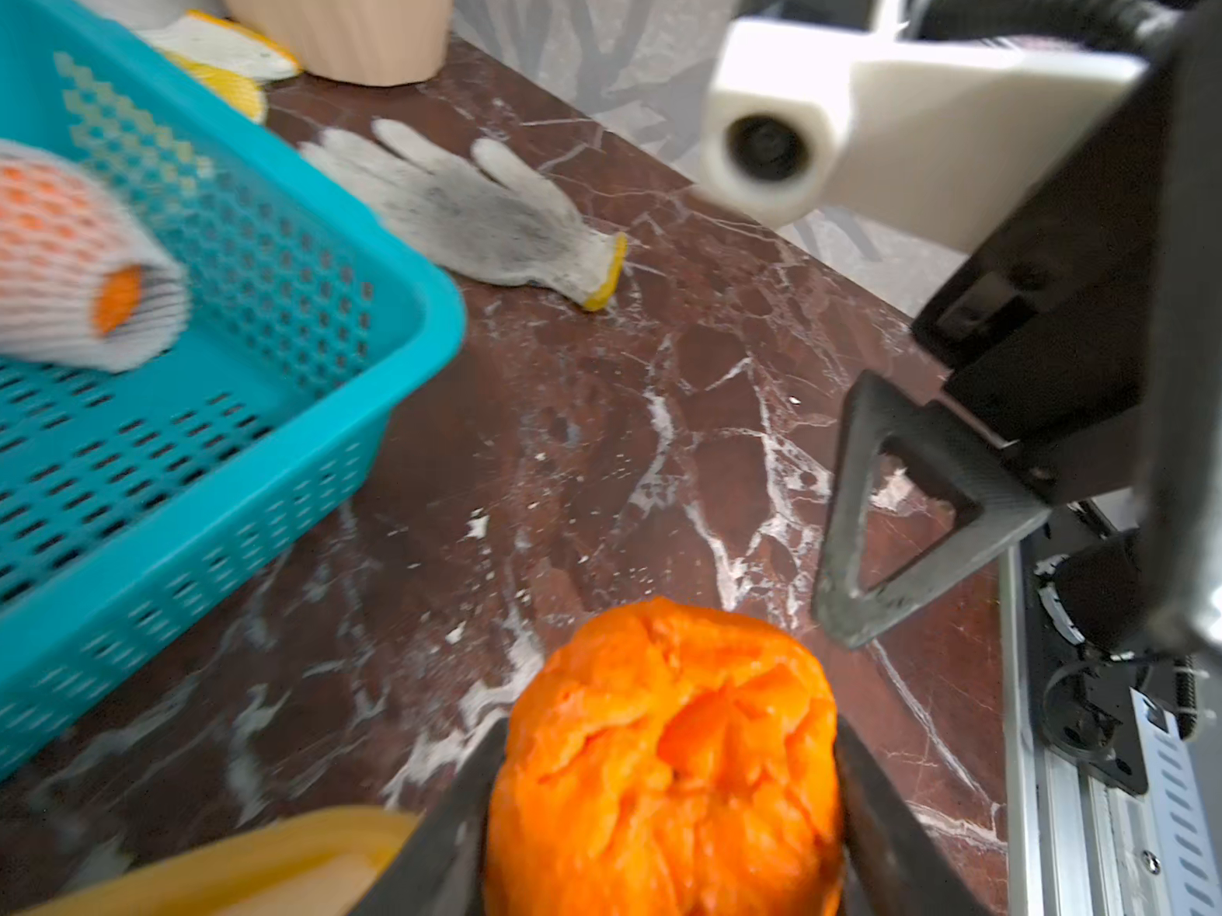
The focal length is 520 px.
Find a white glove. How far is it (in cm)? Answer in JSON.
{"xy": [506, 231], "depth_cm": 37.7}
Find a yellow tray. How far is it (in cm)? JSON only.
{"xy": [304, 865], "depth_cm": 14.2}
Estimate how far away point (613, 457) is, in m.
0.312
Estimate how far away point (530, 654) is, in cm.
23.8
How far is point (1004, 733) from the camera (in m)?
0.300
